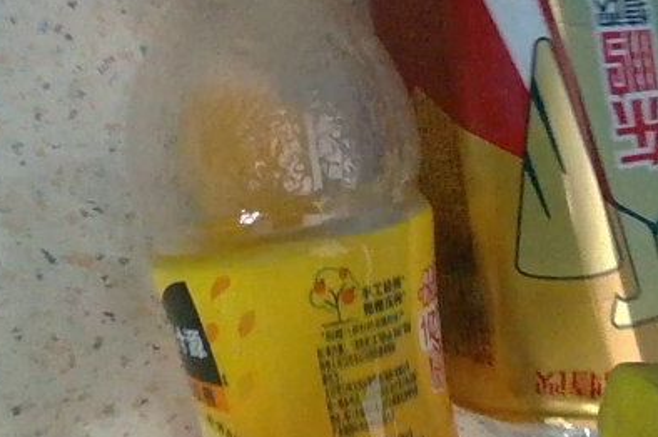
Would tapping the red-and-gold-labelled bottle at (555, 124) from the left move it closer to the middle of the image?

no

From the camera's view, which way, right or left, would the red-and-gold-labelled bottle at (555, 124) need to slide to meet the gripper?

left

